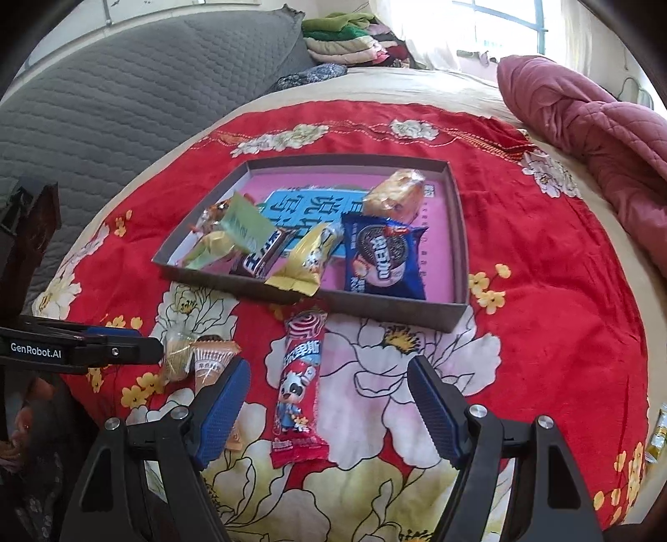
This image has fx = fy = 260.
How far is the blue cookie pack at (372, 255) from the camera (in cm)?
19.5
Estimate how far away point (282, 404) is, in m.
0.140
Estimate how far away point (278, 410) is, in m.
0.140
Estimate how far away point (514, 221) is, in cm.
23.1
